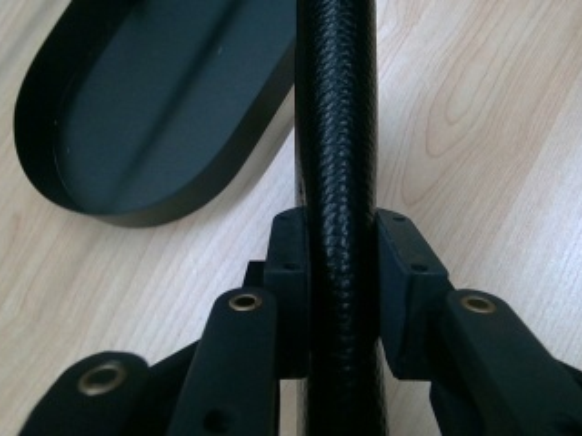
Point (x=184, y=333) sits 218mm from the camera.
The distance from the camera to point (x=299, y=287) is 77mm.
The camera sees point (x=164, y=229) at a depth of 237mm.
Along the camera's viewing axis, point (x=211, y=284) is 221mm out.
Measured from the camera, point (x=491, y=158) is 202mm away.
The distance from the camera to point (x=288, y=106) comes out to 237mm.
Taking depth into account, point (x=211, y=284) and point (x=288, y=106) are 114mm apart.
